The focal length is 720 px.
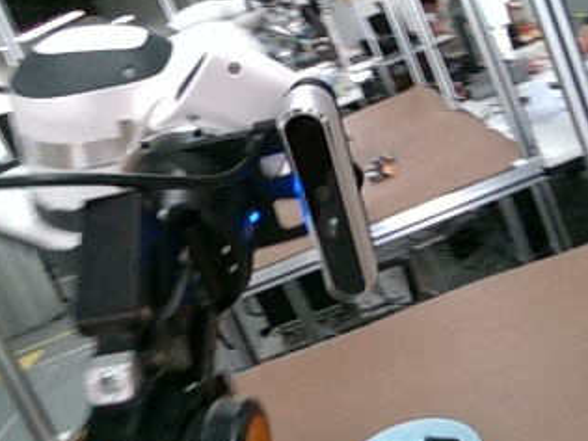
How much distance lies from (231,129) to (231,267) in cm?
8.0

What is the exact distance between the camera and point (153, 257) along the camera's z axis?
1.259 feet

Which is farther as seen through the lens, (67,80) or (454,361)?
(454,361)

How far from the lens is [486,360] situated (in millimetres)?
1065

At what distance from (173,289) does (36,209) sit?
111mm

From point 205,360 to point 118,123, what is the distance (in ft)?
0.47

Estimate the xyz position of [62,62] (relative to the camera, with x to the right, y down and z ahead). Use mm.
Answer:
(-133, -91, 405)

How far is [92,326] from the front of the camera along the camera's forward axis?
0.37 metres

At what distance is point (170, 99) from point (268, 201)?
3.23 inches

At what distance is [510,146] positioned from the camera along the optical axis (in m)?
2.11

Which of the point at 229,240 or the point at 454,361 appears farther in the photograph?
the point at 454,361

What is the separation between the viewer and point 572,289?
1.16 metres

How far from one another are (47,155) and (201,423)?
0.17 metres

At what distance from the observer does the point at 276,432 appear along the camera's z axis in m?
1.13

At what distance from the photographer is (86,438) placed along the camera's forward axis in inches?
14.53

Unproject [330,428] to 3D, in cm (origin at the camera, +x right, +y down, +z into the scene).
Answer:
(5.2, 30.3, 106.7)

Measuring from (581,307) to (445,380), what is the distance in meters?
0.23

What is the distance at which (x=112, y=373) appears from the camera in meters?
0.37

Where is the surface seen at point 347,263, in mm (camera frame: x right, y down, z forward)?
(28, 23, 390)

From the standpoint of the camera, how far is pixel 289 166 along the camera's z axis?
394 mm
